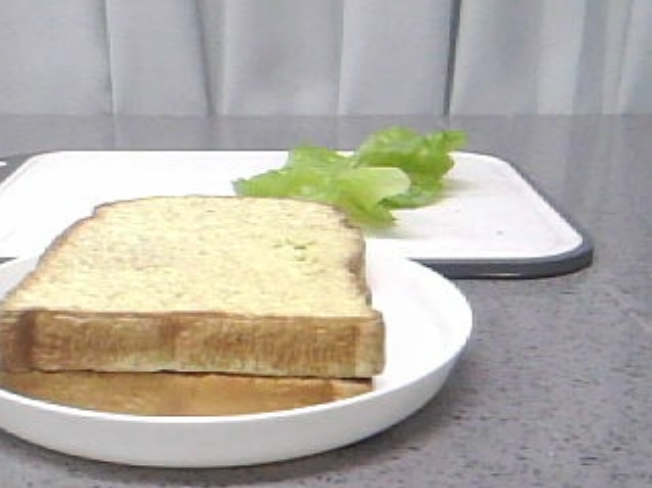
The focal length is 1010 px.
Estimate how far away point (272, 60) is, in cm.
83.5
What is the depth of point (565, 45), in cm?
84.4
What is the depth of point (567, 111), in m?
0.856
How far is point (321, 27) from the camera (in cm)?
84.0
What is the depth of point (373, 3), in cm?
81.1
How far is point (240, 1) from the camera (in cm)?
81.1
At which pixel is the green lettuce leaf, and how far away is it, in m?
(407, 166), 0.537 m
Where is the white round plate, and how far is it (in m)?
(426, 323), 0.372 m
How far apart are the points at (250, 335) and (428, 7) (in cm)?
61.4
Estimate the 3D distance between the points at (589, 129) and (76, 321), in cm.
69.9
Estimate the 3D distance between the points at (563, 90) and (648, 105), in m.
0.072
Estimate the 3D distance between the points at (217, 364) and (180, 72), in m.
0.599
